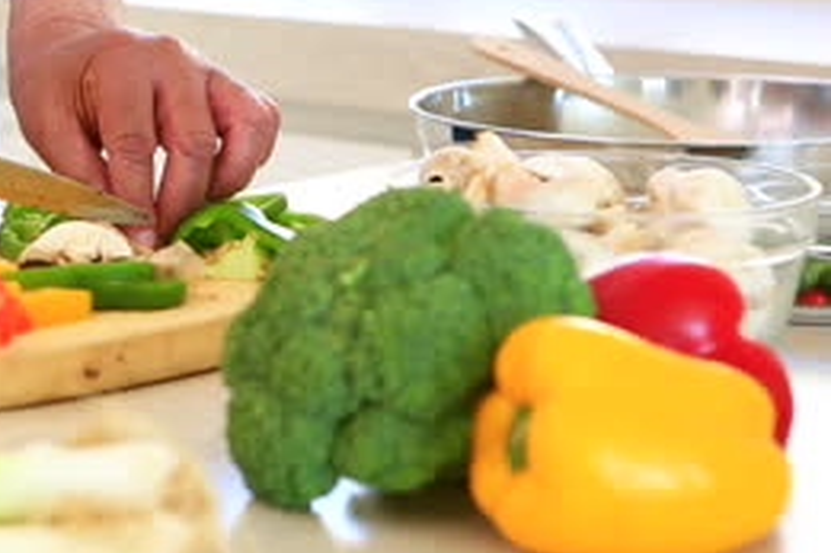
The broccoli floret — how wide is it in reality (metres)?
0.15
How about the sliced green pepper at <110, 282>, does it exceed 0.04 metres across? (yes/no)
no
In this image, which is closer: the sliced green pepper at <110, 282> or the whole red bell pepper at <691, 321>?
whole red bell pepper
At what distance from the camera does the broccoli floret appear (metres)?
1.31
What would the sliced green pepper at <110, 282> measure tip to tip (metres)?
0.08
